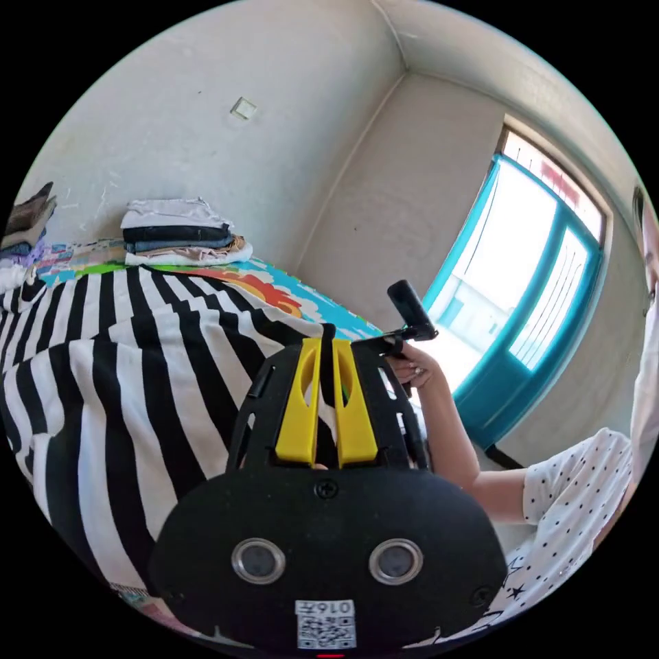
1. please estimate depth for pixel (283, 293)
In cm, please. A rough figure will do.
62 centimeters from the camera.
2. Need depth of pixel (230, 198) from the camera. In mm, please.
848 millimeters from the camera.
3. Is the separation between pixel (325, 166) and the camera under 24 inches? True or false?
false
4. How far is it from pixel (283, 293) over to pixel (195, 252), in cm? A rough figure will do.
It's about 35 centimeters.
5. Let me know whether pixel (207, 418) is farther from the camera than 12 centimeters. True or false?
true
